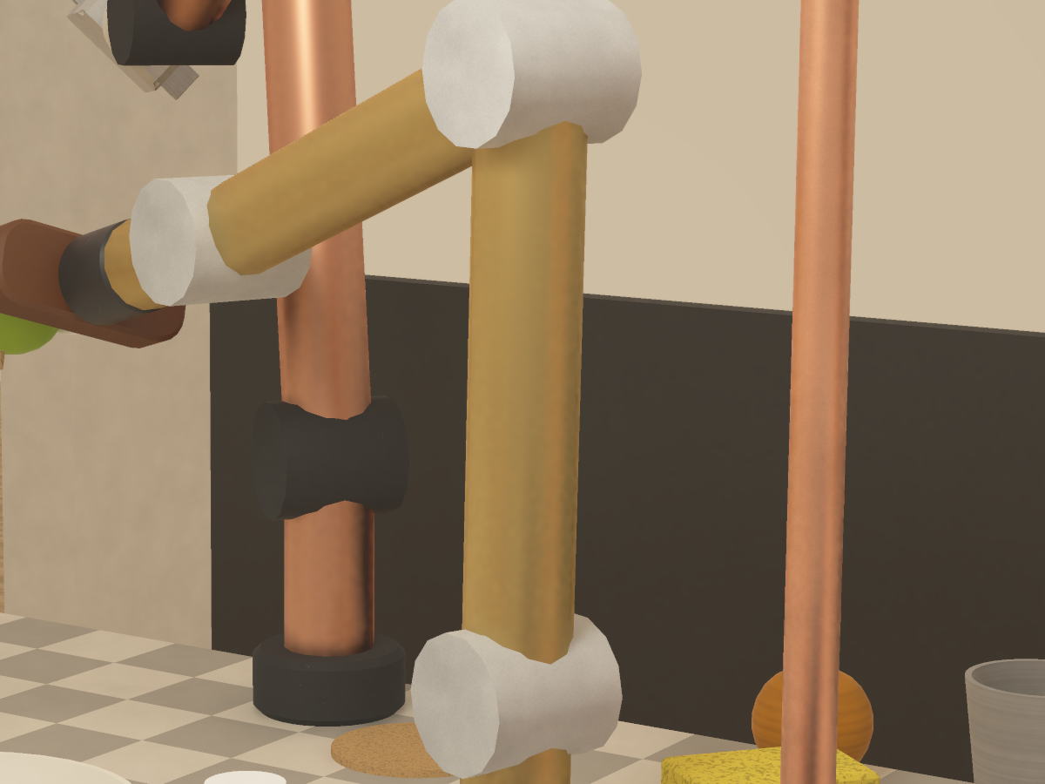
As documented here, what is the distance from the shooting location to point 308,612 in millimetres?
1514

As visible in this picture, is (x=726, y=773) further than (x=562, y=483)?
Yes

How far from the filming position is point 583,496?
6.062ft

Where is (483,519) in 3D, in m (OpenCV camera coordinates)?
(-0.016, 0.054, 1.193)

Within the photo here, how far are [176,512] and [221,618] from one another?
2113 millimetres

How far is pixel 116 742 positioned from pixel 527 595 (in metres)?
0.36

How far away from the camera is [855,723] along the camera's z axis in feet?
4.59

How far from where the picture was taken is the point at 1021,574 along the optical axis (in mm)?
1691

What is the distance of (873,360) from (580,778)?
1.364 feet

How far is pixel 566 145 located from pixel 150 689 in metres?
0.54

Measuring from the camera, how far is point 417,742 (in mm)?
1465

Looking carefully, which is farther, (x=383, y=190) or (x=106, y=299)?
(x=106, y=299)

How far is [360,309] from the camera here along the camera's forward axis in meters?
1.51

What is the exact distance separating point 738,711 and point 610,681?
60.2cm

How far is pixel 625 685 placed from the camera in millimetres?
1849

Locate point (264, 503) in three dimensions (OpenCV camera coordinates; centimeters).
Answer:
(-13.8, 6.0, 152.2)

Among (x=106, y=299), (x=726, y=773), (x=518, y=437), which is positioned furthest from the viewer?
(x=106, y=299)

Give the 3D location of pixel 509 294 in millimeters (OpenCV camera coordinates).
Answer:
(-5, -40, 1172)

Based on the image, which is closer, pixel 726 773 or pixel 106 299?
pixel 726 773

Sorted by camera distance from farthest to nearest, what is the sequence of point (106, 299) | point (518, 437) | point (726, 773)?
point (106, 299), point (726, 773), point (518, 437)

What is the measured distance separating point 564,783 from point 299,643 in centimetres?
33.3

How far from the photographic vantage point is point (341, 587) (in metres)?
1.51

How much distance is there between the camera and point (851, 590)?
1.75m
